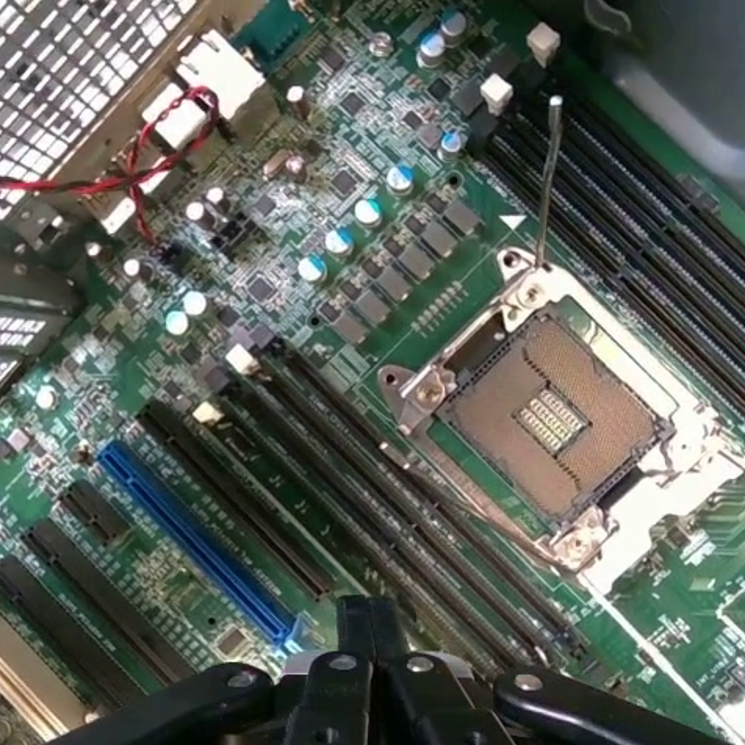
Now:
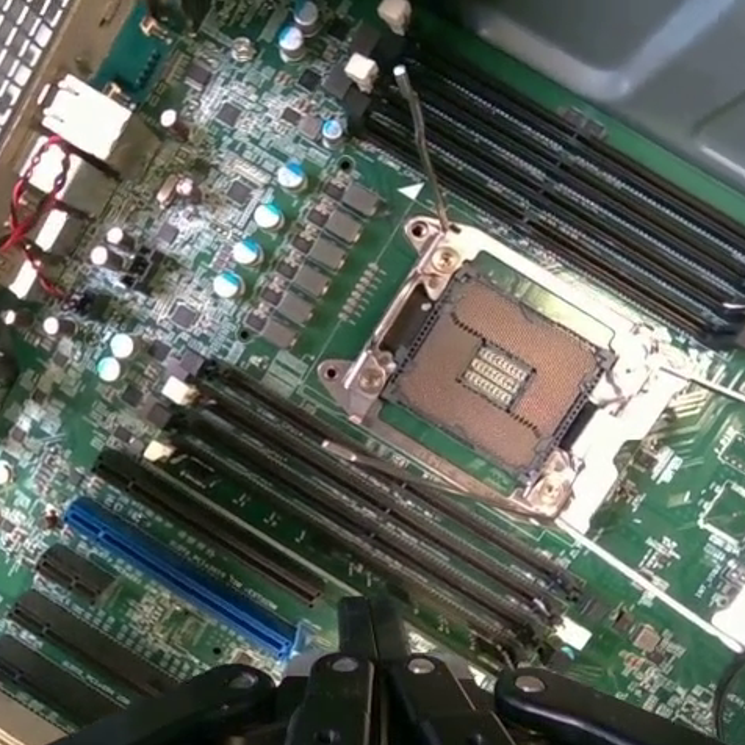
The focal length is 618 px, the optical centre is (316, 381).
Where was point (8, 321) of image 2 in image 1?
[91, 253]
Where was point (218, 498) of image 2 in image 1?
[257, 473]
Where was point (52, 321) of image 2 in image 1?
[134, 263]
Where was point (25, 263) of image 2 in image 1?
[123, 201]
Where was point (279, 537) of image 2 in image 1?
[307, 525]
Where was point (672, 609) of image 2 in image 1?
[670, 690]
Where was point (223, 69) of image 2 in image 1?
[357, 59]
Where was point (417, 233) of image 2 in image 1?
[507, 263]
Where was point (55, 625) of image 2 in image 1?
[63, 557]
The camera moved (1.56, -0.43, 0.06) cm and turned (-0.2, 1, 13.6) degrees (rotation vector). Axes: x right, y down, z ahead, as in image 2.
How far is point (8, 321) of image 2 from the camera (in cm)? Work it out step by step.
Match in image 1: (91, 253)
Lens distortion: small
Without the rotation = (91, 253) rotated by (0.2, -1, -13.6) degrees = (54, 308)
Shift in x = 54 − 8 = 46 px
Pixels from centre = 54 − 316 = -262 px
Depth = (focal length × move right − pixels from centre × move ahead) / shift = (618 × 1.56 − (-262) × 0.06) / 46 = (964.08 − (-15.72)) / 46 = 979.8 / 46 = 21.3 cm
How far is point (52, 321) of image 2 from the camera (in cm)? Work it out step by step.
Match in image 1: (134, 263)
Lens distortion: small
Without the rotation = (134, 263) rotated by (0.2, -1, -13.6) degrees = (99, 308)
Shift in x = 99 − 52 = 47 px
Pixels from centre = 99 − 316 = -217 px
Depth = (focal length × move right − pixels from centre × move ahead) / shift = (618 × 1.56 − (-217) × 0.06) / 47 = (964.08 − (-13.02)) / 47 = 977.1 / 47 = 20.8 cm
